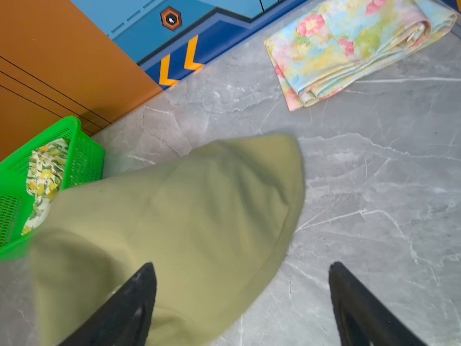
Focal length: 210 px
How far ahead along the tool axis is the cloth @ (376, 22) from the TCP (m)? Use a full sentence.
The along-axis distance from the fingertips to the cloth @ (376, 22) works out to 0.317 metres.

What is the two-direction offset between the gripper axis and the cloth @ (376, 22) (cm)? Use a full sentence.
To line the gripper up with the cloth @ (376, 22) in its own frame, it should move 21.7 centimetres right and 11.3 centimetres up.

